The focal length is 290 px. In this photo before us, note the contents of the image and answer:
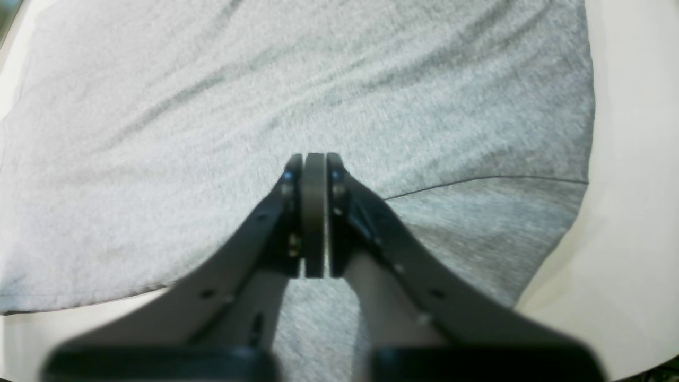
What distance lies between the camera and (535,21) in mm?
222

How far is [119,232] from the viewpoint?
0.910ft

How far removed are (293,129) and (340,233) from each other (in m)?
0.179

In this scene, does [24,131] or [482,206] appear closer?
[482,206]

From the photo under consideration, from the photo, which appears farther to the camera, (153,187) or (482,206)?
(153,187)

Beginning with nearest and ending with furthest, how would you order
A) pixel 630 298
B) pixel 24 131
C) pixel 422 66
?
pixel 630 298 < pixel 422 66 < pixel 24 131

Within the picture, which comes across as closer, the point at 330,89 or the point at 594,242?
the point at 594,242

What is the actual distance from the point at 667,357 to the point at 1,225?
598 millimetres

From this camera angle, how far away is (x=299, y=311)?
0.211 meters

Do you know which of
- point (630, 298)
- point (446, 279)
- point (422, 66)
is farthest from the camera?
point (422, 66)

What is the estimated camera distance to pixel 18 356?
27.4cm

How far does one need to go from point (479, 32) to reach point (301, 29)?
159mm

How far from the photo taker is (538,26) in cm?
22.0

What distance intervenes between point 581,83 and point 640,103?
3.7cm

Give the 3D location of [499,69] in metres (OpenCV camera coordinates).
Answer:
(0.122, -0.092, 0.220)

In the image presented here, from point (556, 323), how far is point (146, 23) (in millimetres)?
497

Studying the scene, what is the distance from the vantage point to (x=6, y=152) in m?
0.362

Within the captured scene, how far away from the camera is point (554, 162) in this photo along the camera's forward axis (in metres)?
0.194

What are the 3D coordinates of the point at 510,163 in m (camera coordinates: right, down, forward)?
(0.119, -0.019, 0.201)

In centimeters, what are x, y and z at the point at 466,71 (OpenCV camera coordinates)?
(9.9, -9.3, 22.6)

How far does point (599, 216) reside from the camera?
7.09 inches

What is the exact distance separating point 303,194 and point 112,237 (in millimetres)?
281

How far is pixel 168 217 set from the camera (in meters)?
0.265
